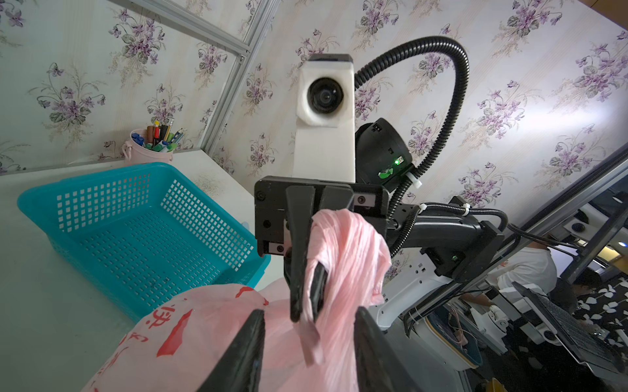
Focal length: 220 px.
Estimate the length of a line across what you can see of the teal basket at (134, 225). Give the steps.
Actual size ≈ 27.0 cm
Edges: (96, 286), (191, 181)
Size in the image = √((191 − 96)² + (286 − 181)²) = 142 px
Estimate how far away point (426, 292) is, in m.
0.45
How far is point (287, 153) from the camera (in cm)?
85.2
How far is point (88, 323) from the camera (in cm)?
34.2
